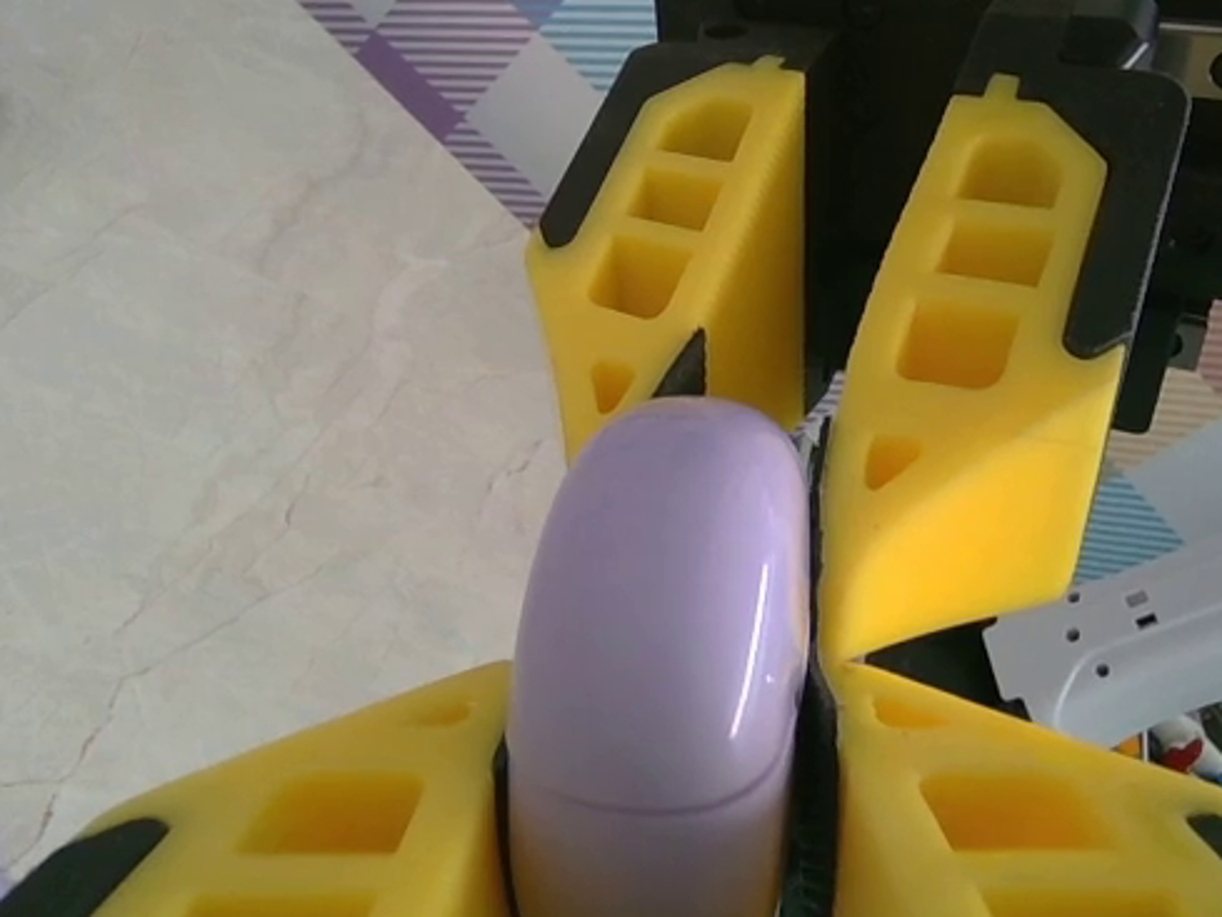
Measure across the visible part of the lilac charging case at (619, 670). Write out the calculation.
Real size ≈ 2.0 cm
Opposite edges: (515, 666), (800, 677)
Apparent size = sqrt((800 - 515)^2 + (677 - 666)^2) = 285 px
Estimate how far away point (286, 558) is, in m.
0.391
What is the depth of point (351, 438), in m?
0.450
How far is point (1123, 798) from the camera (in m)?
0.063
